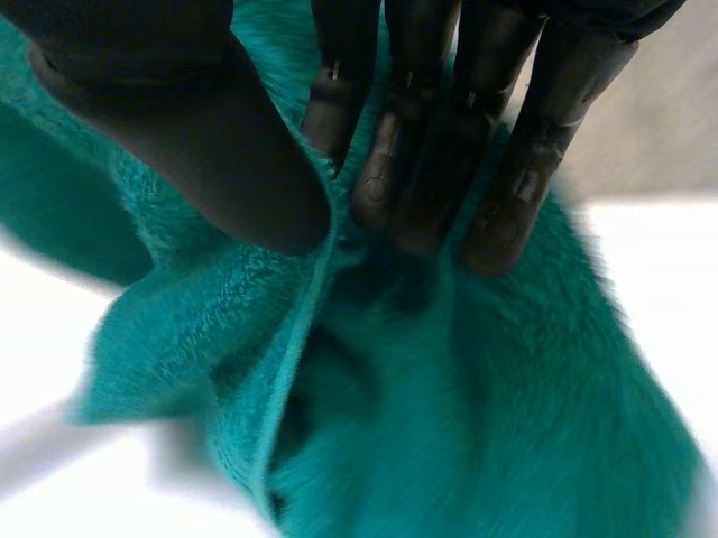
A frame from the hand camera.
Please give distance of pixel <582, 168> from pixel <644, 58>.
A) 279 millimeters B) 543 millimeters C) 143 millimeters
C) 143 millimeters

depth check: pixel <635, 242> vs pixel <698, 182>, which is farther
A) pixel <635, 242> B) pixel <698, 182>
B) pixel <698, 182>

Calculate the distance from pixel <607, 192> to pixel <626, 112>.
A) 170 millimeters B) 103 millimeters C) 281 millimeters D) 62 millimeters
B) 103 millimeters

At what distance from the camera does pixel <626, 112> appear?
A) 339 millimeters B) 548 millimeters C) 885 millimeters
B) 548 millimeters

